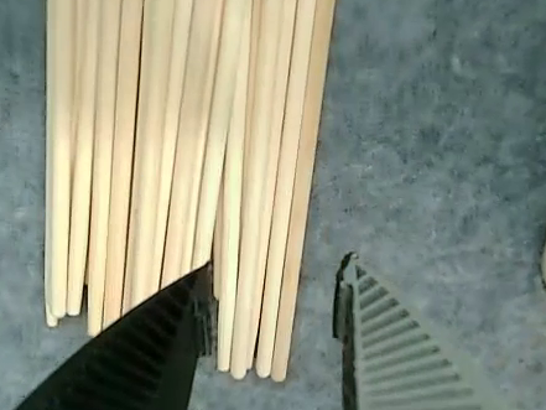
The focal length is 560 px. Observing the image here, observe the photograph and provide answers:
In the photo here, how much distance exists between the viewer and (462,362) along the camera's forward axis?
0.096 metres

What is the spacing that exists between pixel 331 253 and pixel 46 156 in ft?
0.316

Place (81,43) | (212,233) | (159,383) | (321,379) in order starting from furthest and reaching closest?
(321,379), (212,233), (81,43), (159,383)

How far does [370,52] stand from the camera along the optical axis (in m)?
0.164

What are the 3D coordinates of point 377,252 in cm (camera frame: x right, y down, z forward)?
(3.4, 1.6, 18.8)

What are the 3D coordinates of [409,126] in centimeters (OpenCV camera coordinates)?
(4.1, -2.4, 17.2)

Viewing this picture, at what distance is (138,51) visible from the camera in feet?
0.503

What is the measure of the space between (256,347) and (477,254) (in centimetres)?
8.0

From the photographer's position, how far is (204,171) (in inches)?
6.60

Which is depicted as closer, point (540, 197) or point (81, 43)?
point (81, 43)

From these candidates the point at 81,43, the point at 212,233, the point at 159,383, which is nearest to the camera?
the point at 159,383

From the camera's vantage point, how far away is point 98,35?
15.2 cm

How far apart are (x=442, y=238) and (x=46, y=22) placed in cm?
13.9

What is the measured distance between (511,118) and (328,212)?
0.061m

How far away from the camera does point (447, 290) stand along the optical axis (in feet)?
0.636

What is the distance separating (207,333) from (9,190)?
9.0 cm

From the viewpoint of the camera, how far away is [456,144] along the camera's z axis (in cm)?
17.5

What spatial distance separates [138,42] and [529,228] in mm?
135

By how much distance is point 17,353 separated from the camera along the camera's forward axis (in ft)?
0.644

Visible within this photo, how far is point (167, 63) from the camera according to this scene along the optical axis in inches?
6.06

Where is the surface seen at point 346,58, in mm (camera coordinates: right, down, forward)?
(21, -43, 164)

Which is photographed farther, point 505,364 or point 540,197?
point 505,364
